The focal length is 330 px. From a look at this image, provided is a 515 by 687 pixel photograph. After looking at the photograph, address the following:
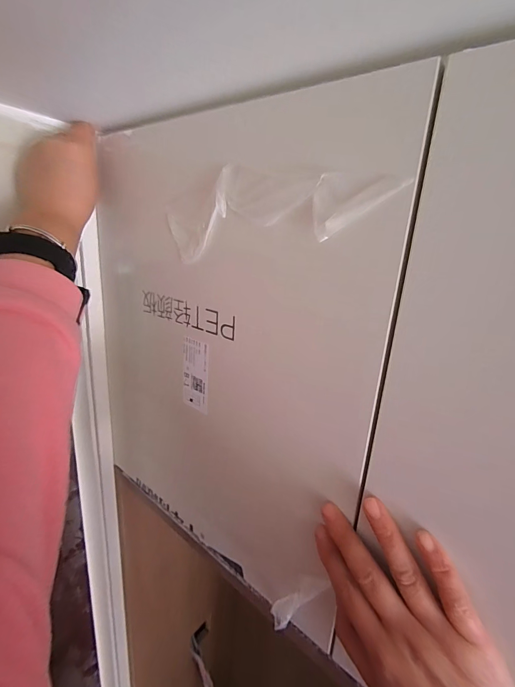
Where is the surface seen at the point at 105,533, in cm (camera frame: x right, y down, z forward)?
(-25.9, 32.1, 57.6)

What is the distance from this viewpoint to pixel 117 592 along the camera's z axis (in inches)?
24.62

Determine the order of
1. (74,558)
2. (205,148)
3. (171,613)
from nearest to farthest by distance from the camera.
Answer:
(205,148) < (74,558) < (171,613)

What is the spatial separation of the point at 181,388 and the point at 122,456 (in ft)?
0.725

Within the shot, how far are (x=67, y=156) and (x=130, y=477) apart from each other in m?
0.428

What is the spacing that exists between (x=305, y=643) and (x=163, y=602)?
1.805ft

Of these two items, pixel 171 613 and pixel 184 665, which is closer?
pixel 171 613

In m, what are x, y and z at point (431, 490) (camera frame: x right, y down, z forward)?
(0.178, 0.148, 0.333)

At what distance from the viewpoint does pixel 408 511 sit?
0.347 m

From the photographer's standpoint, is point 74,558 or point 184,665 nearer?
point 74,558

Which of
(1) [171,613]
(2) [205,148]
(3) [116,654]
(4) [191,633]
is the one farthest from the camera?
(4) [191,633]

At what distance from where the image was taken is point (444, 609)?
0.673 feet

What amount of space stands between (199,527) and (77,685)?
51.0 centimetres

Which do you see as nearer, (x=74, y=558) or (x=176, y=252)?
(x=176, y=252)

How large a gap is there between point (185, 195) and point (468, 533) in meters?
0.415

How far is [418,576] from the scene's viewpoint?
21.7cm

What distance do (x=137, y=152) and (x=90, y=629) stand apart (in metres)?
0.765

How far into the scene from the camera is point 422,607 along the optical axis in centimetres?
21.2

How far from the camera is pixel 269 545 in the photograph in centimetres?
32.7

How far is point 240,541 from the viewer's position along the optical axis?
1.199 feet

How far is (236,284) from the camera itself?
287mm

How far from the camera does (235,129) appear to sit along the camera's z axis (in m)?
0.249

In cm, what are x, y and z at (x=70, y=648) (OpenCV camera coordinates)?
(-31.5, 51.2, 57.9)
